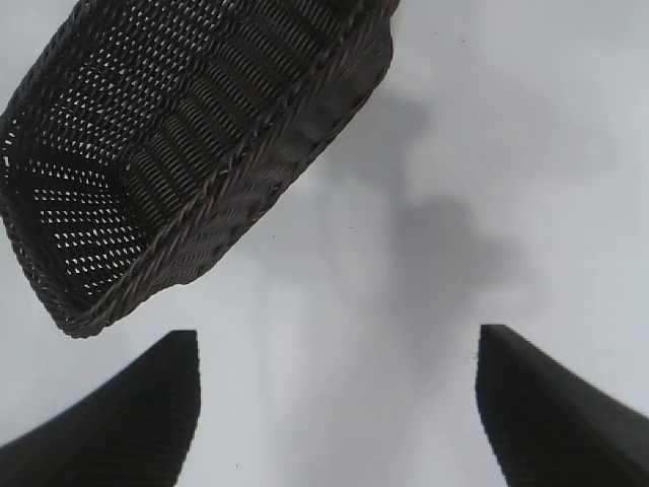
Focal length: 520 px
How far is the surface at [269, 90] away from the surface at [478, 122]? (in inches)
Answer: 5.7 inches
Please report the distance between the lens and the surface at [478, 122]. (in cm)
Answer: 31.0 centimeters
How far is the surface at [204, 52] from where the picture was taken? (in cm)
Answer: 38.8 centimeters
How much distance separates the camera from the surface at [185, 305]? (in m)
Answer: 0.366 meters
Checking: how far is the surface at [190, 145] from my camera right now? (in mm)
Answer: 380 millimeters
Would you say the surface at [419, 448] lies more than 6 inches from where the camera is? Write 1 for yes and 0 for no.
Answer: 1
